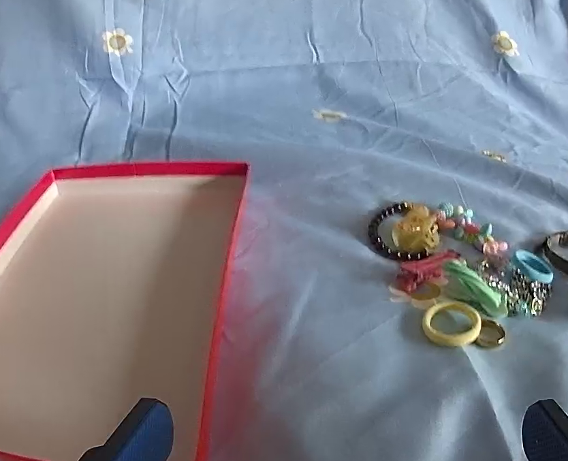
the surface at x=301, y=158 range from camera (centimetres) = 42
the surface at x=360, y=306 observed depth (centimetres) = 26
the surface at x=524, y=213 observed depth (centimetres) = 34
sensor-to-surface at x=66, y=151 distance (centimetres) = 51
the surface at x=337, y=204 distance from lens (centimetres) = 37
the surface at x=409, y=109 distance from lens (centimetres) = 53
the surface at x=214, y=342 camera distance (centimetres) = 21
